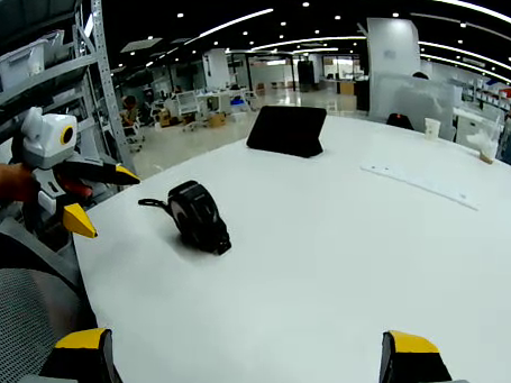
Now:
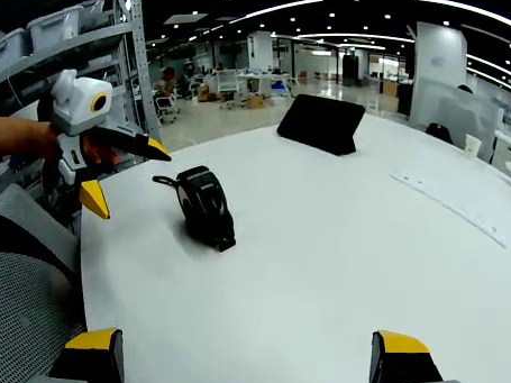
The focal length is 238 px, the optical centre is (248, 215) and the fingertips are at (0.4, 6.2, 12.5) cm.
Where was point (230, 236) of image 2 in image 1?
[226, 240]
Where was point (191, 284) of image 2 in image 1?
[192, 290]
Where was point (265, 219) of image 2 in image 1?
[253, 222]
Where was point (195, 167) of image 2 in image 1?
[185, 182]
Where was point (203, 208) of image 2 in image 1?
[199, 217]
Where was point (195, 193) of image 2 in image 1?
[190, 204]
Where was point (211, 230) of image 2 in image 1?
[207, 237]
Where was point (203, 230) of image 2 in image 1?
[200, 238]
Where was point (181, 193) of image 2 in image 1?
[174, 208]
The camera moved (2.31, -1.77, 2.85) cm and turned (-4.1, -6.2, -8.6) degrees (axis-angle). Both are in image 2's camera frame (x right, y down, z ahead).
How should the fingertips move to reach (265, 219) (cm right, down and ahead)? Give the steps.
In image 1: (253, 222)
Lens distortion: small
Without the rotation = (253, 222) rotated by (4.1, 6.2, 8.6) degrees = (279, 208)
Shift in x = 279 - 265 = 14 px
Pixels from centre = 279 - 248 = 31 px
Depth = (focal length · move right - pixels from centre · move ahead) / shift = (238 · 2.31 - 31 · 2.85) / 14 = (549.78 - 88.35) / 14 = 461.43 / 14 = 33.0 cm
Right of the camera = (x - centre x) · depth / focal length = (265 - 248) · 33.0 / 238 = 2.4 cm
Down from the camera = (y - centre y) · depth / focal length = (219 - 215) · 33.0 / 238 = 0.6 cm
Offset = (right, down, depth) - fingertips = (2.4, 0.6, 33.0) - (0.4, 6.2, 12.5) = (2.0, -5.6, 20.5) cm
If I closed now, would that point be between the fingertips? no
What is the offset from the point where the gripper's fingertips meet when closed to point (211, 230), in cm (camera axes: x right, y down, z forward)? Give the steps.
In image 1: (207, 237)
Lens distortion: small
Without the rotation = (207, 237) rotated by (4.1, 6.2, 8.6) degrees = (232, 215)
Shift in x = 232 - 211 = 21 px
Pixels from centre = 232 - 248 = -16 px
Depth = (focal length · move right - pixels from centre · move ahead) / shift = (238 · 2.31 - (-16) · 2.85) / 21 = (549.78 - (-45.6)) / 21 = 595.38 / 21 = 28.4 cm
Right of the camera = (x - centre x) · depth / focal length = (211 - 248) · 28.4 / 238 = -4.4 cm
Down from the camera = (y - centre y) · depth / focal length = (230 - 215) · 28.4 / 238 = 1.8 cm
Offset = (right, down, depth) - fingertips = (-4.4, 1.8, 28.4) - (0.4, 6.2, 12.5) = (-4.8, -4.4, 15.9) cm
If I closed now, would that point be between the fingertips? no
